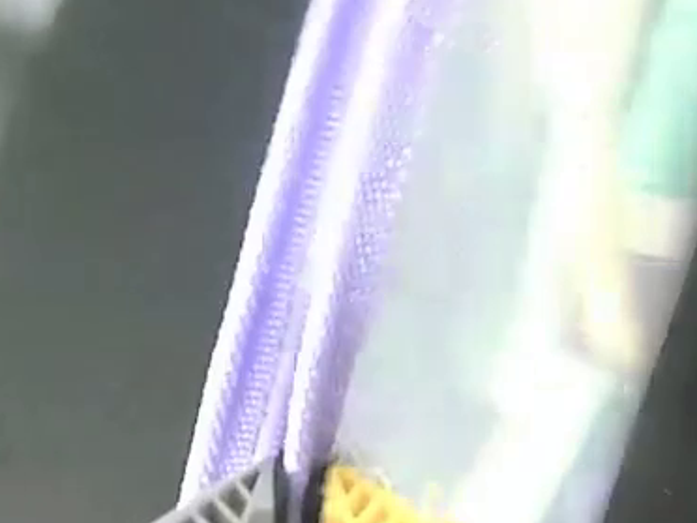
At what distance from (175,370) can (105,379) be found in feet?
0.153

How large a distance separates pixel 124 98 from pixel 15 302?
0.124m

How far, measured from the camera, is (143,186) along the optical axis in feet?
1.322

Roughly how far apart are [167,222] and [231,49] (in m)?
0.082

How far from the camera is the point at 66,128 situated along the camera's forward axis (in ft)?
1.447

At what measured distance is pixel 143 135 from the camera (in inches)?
16.02

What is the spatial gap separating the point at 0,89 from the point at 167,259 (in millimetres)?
244

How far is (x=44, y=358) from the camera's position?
427 mm

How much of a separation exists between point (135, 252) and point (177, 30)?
0.105 metres

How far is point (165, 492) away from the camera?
0.367 metres

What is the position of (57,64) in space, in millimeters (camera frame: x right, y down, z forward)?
(-153, -103, 452)

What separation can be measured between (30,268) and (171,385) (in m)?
0.122

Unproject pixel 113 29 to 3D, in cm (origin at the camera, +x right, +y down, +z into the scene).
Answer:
(-11.7, -11.6, 43.2)

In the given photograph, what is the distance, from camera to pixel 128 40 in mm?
424

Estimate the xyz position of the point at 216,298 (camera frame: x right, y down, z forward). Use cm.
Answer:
(-5.7, 1.6, 36.6)

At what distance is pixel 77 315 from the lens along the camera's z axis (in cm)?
41.7

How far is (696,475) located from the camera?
0.249 metres

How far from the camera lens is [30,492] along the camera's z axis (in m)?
0.419
